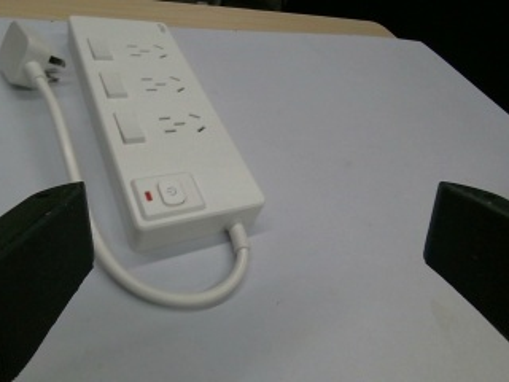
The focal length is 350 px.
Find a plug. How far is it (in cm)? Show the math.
Location: (27, 59)
Edge pixels: (15, 83), (40, 39)
Size in the image = sqrt((40 - 15)^2 + (83 - 39)^2) = 51 px
Actual size: about 3.5 cm
Distance from the camera = focal length * actual size / size in the image = 350 * 3.5 / 51 = 24.0 cm
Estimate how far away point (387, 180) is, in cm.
32.1
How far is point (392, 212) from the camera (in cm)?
29.6
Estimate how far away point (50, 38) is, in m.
0.297
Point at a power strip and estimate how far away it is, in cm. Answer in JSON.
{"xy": [190, 193], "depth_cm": 20.6}
